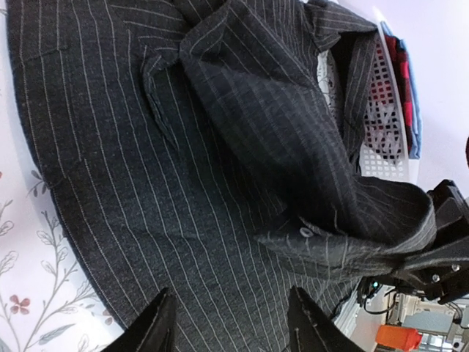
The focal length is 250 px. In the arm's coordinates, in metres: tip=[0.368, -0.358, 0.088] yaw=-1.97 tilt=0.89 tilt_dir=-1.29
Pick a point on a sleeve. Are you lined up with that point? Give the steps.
Sleeve: pixel (293, 168)
Where the gripper would land if it went straight down: (151, 259)
Offset right in the image ~ 0.077 m
Offset up in the image ~ 0.059 m
Image right, in the arm's axes = (cos(yaw), sin(yaw)) = (cos(-1.97), sin(-1.97)) = (-0.389, -0.921)
Image up, in the arm's axes = (-sin(yaw), cos(yaw)) = (0.921, -0.389)
Move = offset right * image right + offset up * image up = 0.077 * (-0.389, -0.921) + 0.059 * (0.921, -0.389) = (0.024, -0.094) m
Target = tip + move = (0.368, -0.358) + (0.024, -0.094) = (0.392, -0.452) m
Length of the move = sqrt(0.024**2 + (-0.094)**2) = 0.097 m
Lined up (within 0.02 m)? 0.097 >= 0.02, so no
